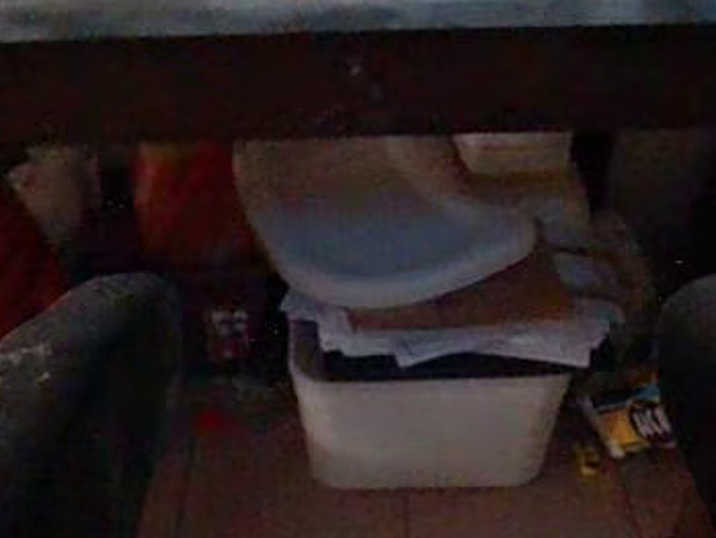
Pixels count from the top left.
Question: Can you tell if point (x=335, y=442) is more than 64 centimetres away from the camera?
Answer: Yep

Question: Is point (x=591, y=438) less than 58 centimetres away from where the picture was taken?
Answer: Nope

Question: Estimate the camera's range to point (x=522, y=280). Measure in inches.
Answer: 37.9

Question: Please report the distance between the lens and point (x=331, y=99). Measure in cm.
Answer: 47.3

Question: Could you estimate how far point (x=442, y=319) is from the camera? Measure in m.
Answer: 0.916

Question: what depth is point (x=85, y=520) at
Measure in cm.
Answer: 7.1

